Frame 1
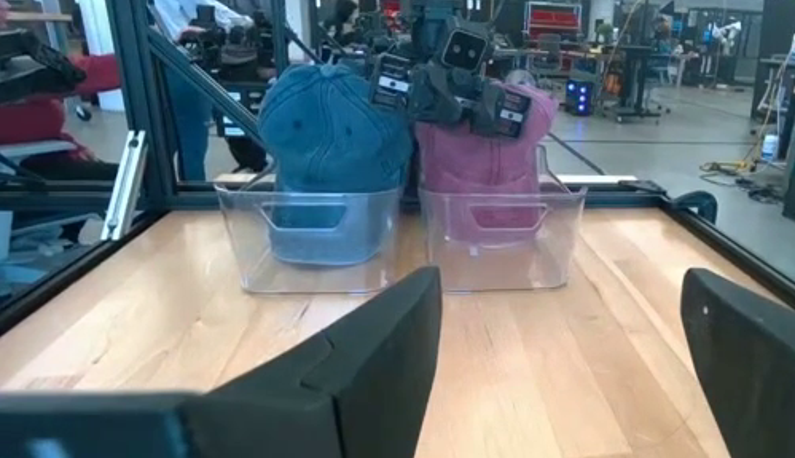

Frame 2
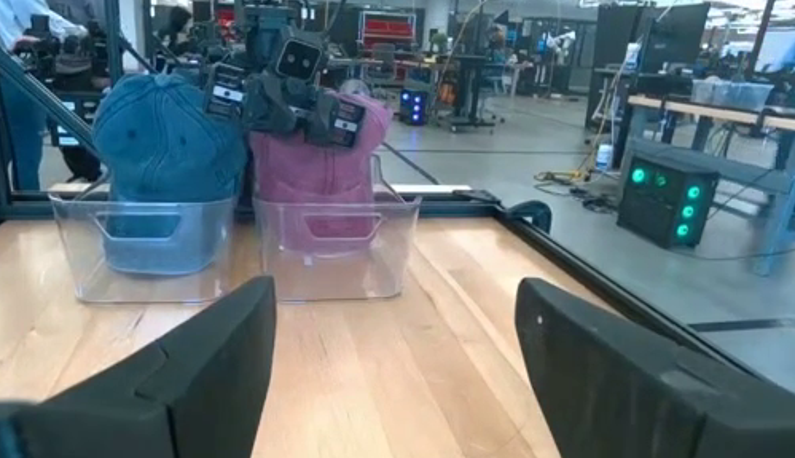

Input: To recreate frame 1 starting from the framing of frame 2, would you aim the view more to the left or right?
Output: left
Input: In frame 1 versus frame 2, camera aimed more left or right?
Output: left
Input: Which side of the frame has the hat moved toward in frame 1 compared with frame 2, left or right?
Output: right
